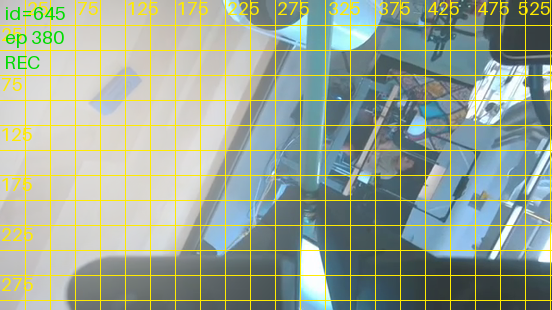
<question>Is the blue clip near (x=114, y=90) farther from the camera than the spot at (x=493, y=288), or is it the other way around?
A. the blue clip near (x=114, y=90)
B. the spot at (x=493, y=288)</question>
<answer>A</answer>
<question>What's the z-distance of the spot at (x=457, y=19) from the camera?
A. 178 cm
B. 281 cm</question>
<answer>B</answer>
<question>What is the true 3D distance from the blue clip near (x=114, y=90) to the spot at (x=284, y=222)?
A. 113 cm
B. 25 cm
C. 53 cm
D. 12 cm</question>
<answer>B</answer>
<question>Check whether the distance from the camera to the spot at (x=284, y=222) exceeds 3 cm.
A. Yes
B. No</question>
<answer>A</answer>
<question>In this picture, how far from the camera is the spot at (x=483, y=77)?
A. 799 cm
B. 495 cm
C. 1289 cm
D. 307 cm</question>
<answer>D</answer>
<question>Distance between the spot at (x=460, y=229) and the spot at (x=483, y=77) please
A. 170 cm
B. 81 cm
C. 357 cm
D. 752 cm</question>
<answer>A</answer>
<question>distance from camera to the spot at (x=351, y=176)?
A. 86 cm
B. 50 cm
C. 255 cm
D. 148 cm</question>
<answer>C</answer>
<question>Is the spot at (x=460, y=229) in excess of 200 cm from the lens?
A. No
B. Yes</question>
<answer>B</answer>
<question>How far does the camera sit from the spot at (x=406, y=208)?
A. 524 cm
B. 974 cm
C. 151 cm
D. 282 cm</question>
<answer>D</answer>
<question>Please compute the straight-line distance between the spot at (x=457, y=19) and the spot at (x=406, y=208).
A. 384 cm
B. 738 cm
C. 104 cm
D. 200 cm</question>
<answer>D</answer>
